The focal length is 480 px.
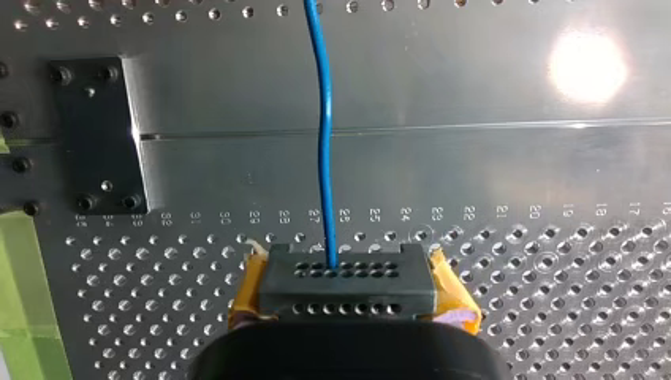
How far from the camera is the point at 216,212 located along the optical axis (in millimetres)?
316

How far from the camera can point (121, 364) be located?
14.19 inches

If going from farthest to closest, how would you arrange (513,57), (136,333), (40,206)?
(136,333)
(40,206)
(513,57)

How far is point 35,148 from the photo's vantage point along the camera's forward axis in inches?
12.22

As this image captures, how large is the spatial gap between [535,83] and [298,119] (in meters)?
0.141

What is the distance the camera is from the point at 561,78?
10.82 inches

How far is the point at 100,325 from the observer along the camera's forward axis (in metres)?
0.350

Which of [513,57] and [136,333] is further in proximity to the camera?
[136,333]

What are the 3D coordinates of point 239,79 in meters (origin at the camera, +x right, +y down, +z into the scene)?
(-0.059, -0.075, 0.288)

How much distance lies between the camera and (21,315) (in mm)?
351

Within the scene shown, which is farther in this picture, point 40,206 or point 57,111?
point 40,206

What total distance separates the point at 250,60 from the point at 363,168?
0.308ft

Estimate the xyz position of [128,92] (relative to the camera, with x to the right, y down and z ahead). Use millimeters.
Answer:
(-127, -67, 291)

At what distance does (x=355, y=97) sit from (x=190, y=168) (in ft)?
0.378

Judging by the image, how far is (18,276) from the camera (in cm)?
34.1

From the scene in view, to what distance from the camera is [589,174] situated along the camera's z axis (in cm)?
29.1

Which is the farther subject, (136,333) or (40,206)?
(136,333)

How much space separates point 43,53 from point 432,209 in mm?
259

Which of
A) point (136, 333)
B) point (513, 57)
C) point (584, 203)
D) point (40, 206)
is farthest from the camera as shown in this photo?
point (136, 333)

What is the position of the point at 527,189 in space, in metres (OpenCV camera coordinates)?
(0.118, -0.009, 0.297)

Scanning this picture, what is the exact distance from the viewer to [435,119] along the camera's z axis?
0.287m

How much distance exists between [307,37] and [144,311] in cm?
22.2

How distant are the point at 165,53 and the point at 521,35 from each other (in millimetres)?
207
